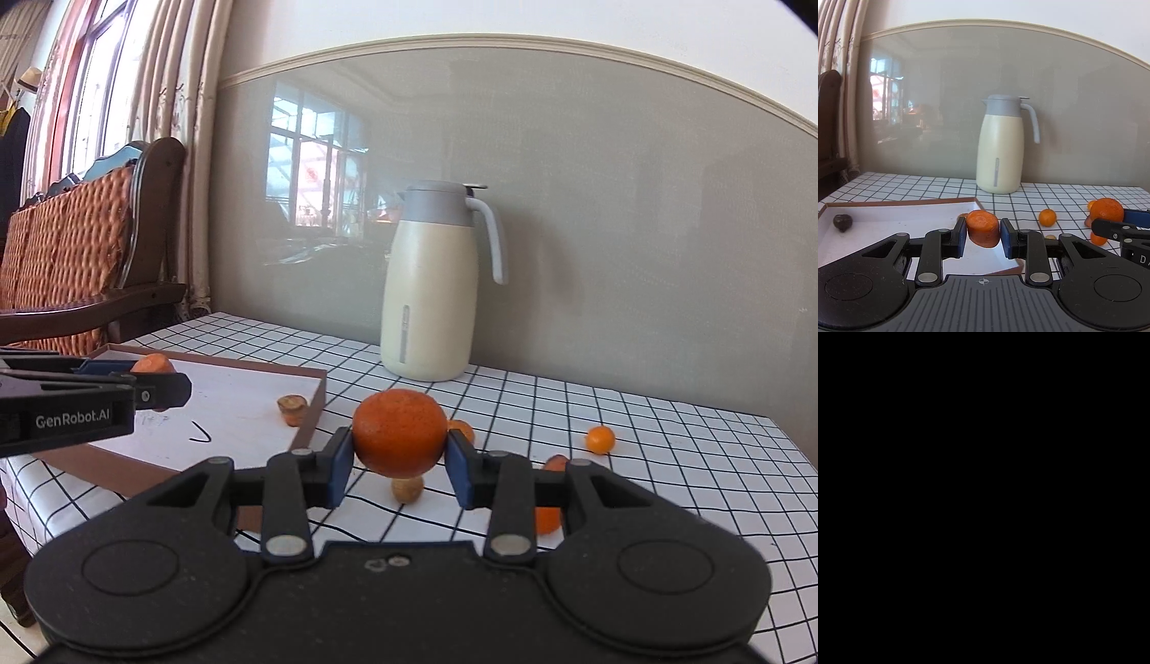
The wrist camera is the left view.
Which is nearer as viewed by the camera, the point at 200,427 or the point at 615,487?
the point at 615,487

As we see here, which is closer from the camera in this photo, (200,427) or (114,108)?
(200,427)

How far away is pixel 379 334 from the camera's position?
691 mm

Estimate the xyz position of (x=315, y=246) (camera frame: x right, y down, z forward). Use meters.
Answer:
(-0.158, -0.190, 0.697)

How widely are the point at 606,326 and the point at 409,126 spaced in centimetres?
46.5

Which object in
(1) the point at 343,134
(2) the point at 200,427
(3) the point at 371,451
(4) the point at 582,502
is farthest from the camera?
(1) the point at 343,134

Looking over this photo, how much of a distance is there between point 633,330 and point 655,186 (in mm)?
234

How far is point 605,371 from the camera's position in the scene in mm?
557

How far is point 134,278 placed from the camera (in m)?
0.657

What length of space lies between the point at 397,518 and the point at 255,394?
24.0 cm

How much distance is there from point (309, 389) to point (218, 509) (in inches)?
14.35

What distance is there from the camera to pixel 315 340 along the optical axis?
0.659 m

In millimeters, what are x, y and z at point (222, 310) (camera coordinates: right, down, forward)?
(-411, -86, 826)

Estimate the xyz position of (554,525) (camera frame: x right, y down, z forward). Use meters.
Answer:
(0.117, 0.136, 0.250)

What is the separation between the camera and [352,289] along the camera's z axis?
68.9 cm

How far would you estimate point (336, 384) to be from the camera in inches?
19.82

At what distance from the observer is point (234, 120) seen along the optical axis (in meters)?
0.692

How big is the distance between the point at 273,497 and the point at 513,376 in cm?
53.5

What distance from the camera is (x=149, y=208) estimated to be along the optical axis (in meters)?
0.651

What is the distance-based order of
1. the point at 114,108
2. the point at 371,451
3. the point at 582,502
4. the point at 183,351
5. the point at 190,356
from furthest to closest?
1. the point at 114,108
2. the point at 183,351
3. the point at 190,356
4. the point at 371,451
5. the point at 582,502

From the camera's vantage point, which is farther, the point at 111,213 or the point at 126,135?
the point at 126,135

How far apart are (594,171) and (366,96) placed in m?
0.414

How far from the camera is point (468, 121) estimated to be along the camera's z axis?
53.7cm
